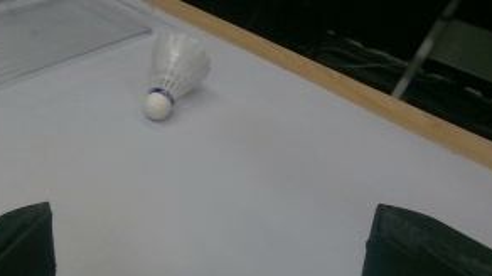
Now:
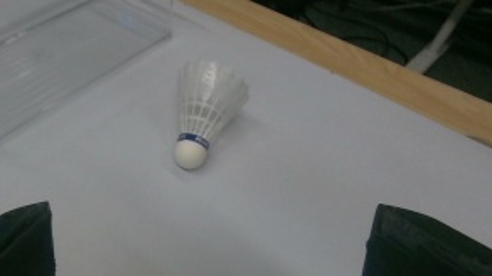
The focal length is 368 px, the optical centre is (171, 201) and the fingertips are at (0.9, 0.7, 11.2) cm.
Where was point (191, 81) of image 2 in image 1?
[162, 49]
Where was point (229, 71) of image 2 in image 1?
[194, 42]
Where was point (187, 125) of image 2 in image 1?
[156, 82]
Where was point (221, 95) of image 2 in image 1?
[186, 61]
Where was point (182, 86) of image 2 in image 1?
[155, 56]
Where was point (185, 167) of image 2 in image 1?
[153, 118]
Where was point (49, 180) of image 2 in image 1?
[35, 120]
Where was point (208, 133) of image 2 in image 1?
[173, 91]
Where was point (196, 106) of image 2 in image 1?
[164, 68]
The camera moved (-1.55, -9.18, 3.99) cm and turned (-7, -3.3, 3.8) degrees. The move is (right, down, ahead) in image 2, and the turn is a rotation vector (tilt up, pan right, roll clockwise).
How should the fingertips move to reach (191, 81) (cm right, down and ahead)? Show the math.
Match in image 1: (162, 49)
Lens distortion: small
Without the rotation = (162, 49) rotated by (7, 3.3, -3.8) degrees = (171, -6)
Disparity in y = -6 − 81 = -87 px
Pixels from centre = -6 − 201 = -207 px
Depth = (focal length × move down − pixels from centre × move ahead) / disparity = (368 × (-9.18) − (-207) × 3.99) / (-87) = (-3378.24 − (-825.93)) / (-87) = -2552.31 / (-87) = 29.3 cm
Right of the camera = (x − centre x) × depth / focal length = (191 − 171) × 29.3 / 368 = 1.6 cm
Down from the camera = (y − centre y) × depth / focal length = (81 − 201) × 29.3 / 368 = -9.6 cm
Offset = (right, down, depth) − fingertips = (1.6, -9.6, 29.3) − (0.9, 0.7, 11.2) = (0.7, -10.3, 18.1) cm
Between the fingers? no
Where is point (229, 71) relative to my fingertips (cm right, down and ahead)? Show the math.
Match in image 1: (194, 42)
Lens distortion: small
Without the rotation = (194, 42) rotated by (7, 3.3, -3.8) degrees = (205, -18)
Disparity in y = -18 − 71 = -89 px
Pixels from centre = -18 − 201 = -219 px
Depth = (focal length × move down − pixels from centre × move ahead) / disparity = (368 × (-9.18) − (-219) × 3.99) / (-89) = (-3378.24 − (-873.81)) / (-89) = -2504.43 / (-89) = 28.1 cm
Right of the camera = (x − centre x) × depth / focal length = (229 − 171) × 28.1 / 368 = 4.4 cm
Down from the camera = (y − centre y) × depth / focal length = (71 − 201) × 28.1 / 368 = -9.9 cm
Offset = (right, down, depth) − fingertips = (4.4, -9.9, 28.1) − (0.9, 0.7, 11.2) = (3.5, -10.6, 16.9) cm
Between the fingers? no
